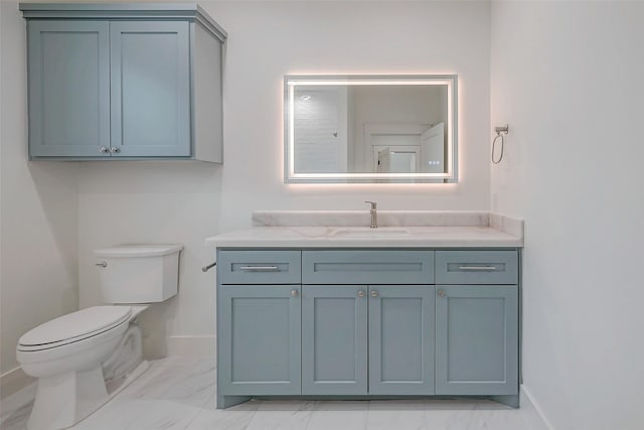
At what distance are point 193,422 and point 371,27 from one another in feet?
8.20

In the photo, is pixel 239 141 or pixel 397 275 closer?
pixel 397 275

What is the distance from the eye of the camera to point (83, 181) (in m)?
2.80

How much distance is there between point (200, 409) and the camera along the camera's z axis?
7.12 feet

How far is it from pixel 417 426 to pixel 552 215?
115cm

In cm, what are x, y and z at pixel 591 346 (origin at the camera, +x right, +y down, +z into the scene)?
(94, 46, 148)

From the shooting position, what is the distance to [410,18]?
2.71 m

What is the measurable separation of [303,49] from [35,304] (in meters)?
2.27

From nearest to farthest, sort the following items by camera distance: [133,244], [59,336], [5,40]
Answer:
[59,336], [5,40], [133,244]

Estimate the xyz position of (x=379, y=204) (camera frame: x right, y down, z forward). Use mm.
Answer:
(379, -66, 2764)

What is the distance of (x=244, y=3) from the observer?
2730mm

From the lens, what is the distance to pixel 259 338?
213 centimetres

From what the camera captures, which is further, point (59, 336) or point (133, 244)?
point (133, 244)

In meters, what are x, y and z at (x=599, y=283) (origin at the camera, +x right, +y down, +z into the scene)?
(0.94, 0.23, 1.42)

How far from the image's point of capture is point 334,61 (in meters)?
2.74

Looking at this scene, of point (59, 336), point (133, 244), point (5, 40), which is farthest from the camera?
point (133, 244)

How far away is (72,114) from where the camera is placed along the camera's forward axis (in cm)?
242

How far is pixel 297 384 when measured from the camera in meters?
2.13

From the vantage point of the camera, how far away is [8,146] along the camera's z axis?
7.70 feet

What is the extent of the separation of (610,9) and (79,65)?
254 cm

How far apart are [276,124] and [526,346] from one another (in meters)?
1.93

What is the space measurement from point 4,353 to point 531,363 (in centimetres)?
277

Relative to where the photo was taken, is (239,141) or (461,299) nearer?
(461,299)
